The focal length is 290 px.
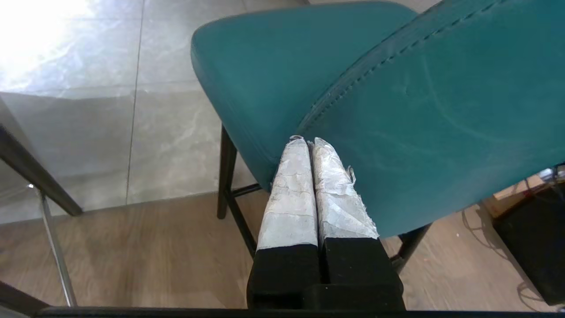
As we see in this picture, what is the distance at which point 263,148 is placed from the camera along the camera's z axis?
0.944ft

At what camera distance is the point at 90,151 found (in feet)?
3.191

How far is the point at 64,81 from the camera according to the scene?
45.82 inches

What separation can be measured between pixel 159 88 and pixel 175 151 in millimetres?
358

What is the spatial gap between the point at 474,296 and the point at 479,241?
19.1cm

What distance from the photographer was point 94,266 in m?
0.753

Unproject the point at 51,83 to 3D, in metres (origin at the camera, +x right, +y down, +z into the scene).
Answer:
(-0.935, -0.321, 1.148)

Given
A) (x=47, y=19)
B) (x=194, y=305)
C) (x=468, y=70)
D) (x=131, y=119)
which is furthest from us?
(x=47, y=19)

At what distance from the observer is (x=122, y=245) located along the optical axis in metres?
0.795

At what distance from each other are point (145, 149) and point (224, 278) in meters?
0.540

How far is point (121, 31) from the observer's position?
1.433 metres

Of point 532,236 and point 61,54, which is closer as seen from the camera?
point 532,236

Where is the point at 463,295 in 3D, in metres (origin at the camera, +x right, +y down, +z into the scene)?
(0.511, 0.376, 0.812)

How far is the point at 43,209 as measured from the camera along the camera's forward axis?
686 mm

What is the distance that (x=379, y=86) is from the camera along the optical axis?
131mm

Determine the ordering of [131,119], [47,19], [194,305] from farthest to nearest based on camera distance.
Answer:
[47,19], [131,119], [194,305]

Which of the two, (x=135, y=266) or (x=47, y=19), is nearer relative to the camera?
(x=135, y=266)

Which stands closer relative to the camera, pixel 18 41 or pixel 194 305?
pixel 194 305

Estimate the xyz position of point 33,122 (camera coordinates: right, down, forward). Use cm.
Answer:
(-89.5, -14.6, 101.9)

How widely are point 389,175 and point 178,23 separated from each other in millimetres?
1679

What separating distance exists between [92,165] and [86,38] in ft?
2.637

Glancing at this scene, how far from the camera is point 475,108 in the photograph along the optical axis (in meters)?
0.130

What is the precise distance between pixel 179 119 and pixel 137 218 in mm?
424
